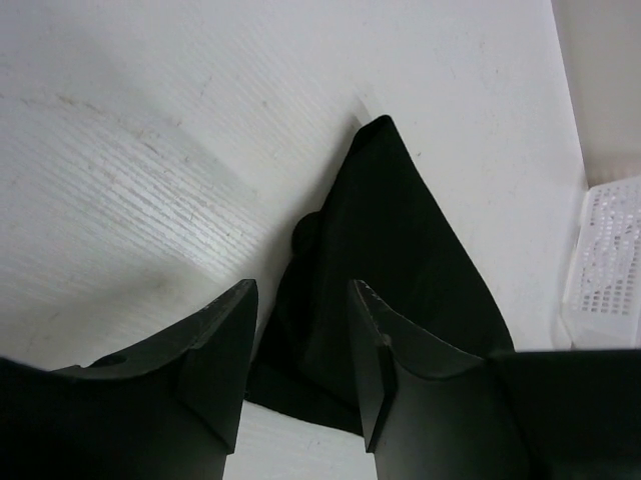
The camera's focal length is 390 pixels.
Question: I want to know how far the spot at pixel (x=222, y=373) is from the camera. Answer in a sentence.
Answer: The camera sees the spot at pixel (x=222, y=373) at a depth of 0.105 metres.

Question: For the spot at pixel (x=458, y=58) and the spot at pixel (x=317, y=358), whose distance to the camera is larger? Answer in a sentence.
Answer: Between the spot at pixel (x=317, y=358) and the spot at pixel (x=458, y=58), the one that lies farther from the camera is the spot at pixel (x=458, y=58).

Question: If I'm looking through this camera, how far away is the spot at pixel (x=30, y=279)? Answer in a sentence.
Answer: From the lens, the spot at pixel (x=30, y=279) is about 0.126 metres away.

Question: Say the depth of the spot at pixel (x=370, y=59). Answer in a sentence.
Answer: Along the camera's viewing axis, the spot at pixel (x=370, y=59) is 0.241 metres out.

